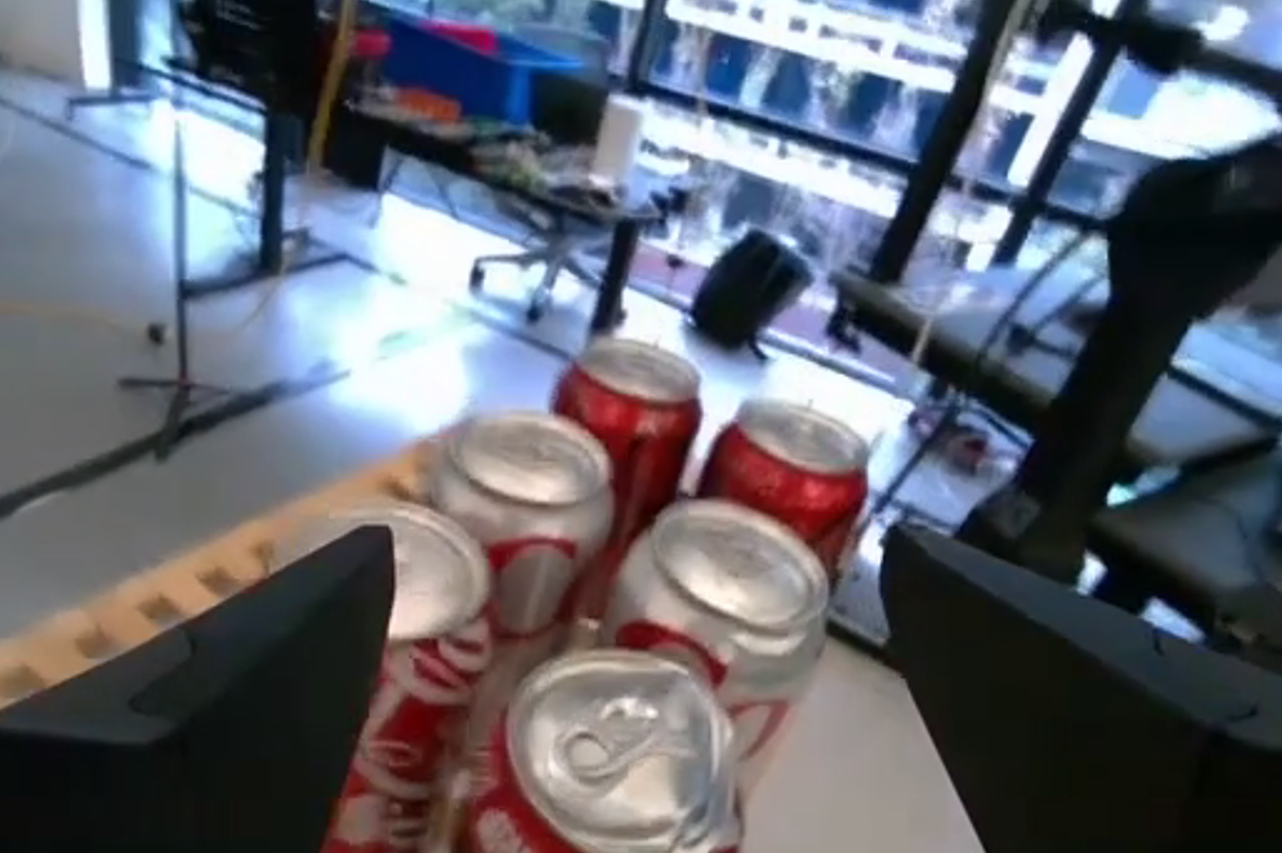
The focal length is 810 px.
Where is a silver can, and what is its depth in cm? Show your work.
Position in the image: (724, 592)
Opposite edges: (644, 537), (805, 689)
Span in the image = sqrt((805 - 644)^2 + (689 - 537)^2) = 221 px
True span: about 6.3 cm
Distance = focal length * true span / span in the image = 810 * 6.3 / 221 = 23.1 cm
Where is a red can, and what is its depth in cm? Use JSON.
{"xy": [629, 385], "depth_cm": 32.3}
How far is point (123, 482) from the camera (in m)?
1.895
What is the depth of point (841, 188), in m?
3.196
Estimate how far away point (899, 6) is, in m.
2.897
